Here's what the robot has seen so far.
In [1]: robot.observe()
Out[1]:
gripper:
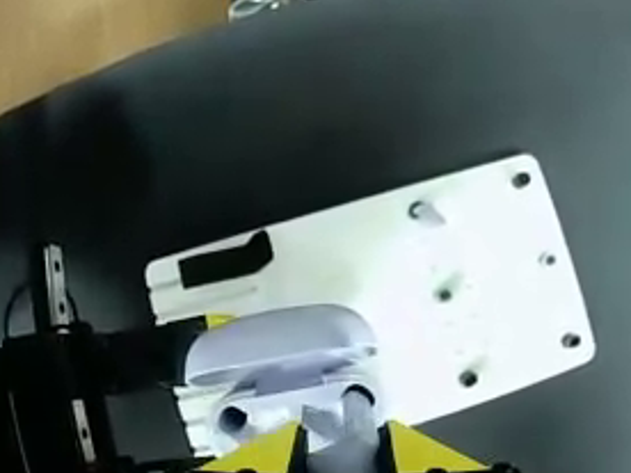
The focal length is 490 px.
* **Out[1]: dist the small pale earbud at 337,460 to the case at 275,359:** 30 millimetres
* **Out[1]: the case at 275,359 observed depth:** 119 millimetres
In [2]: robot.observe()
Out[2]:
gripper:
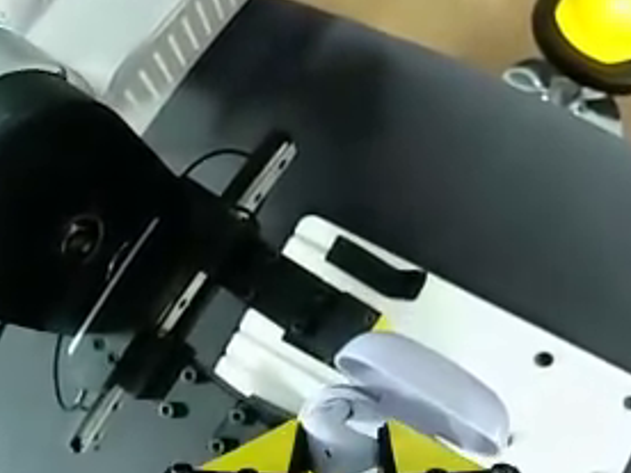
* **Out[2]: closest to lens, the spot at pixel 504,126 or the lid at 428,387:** the lid at 428,387
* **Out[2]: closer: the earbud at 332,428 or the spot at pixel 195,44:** the earbud at 332,428
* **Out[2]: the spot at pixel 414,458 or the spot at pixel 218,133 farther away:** the spot at pixel 218,133
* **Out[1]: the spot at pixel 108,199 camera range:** 364 millimetres
